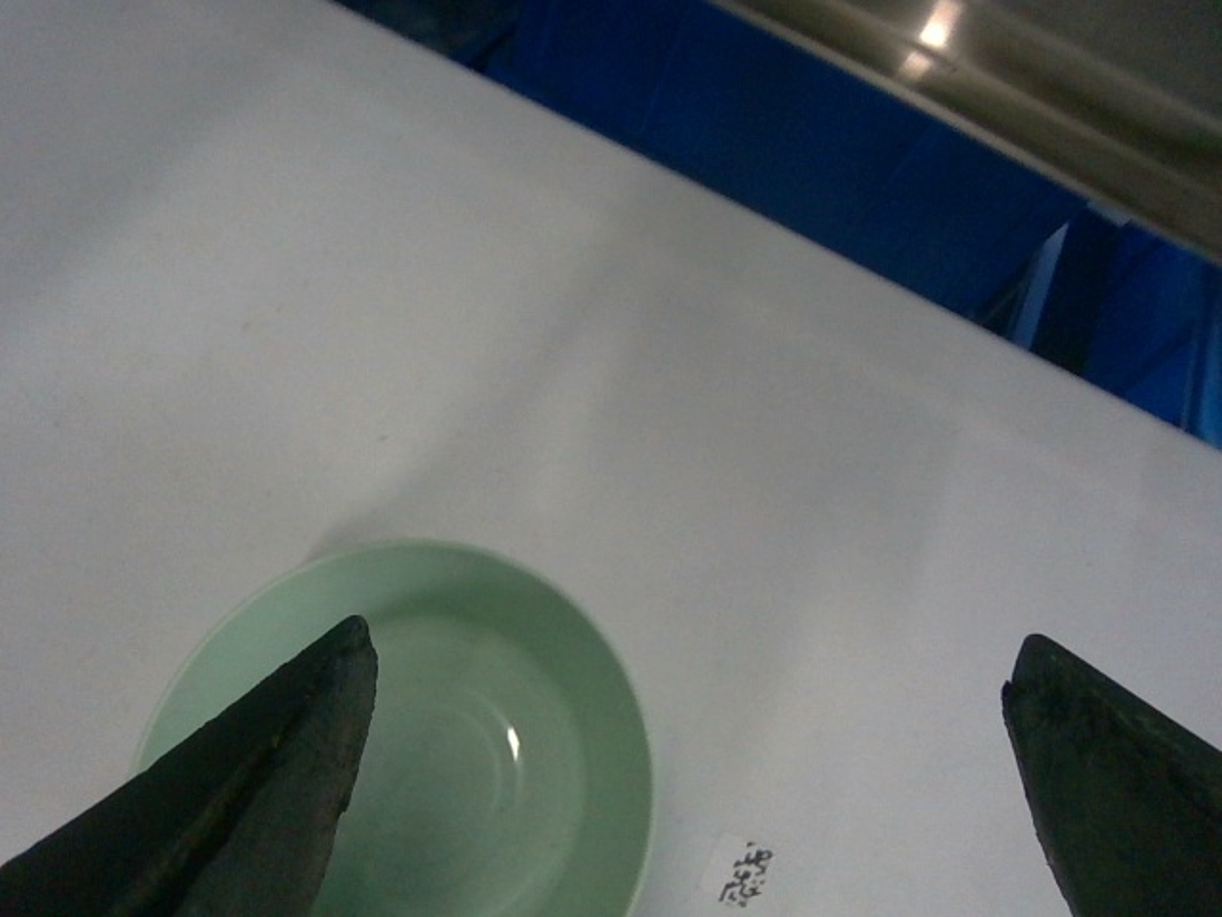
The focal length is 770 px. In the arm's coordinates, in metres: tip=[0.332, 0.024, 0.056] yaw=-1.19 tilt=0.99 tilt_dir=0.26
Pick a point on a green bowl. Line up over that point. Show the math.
Green bowl: at (480, 747)
Going straight down, the gripper lands at: (573, 750)
Error right in the picture ≈ -0.027 m
Error up in the picture ≈ 0.000 m
Picture right, in the arm's axes = (cos(yaw), sin(yaw)) = (cos(-1.19), sin(-1.19)) = (0.372, -0.928)
Picture up, in the arm's axes = (-sin(yaw), cos(yaw)) = (0.928, 0.372)
Move = error right × picture right + error up × picture up = -0.027 × (0.372, -0.928) + 0.000 × (0.928, 0.372) = (-0.010, 0.025) m
Goal = tip + move = (0.332, 0.024) + (-0.010, 0.025) = (0.322, 0.049) m
Distance to move = √((-0.010)² + 0.025²) = 0.027 m
Lined up already (within 0.02 m)? 0.027 ≥ 0.02, so no
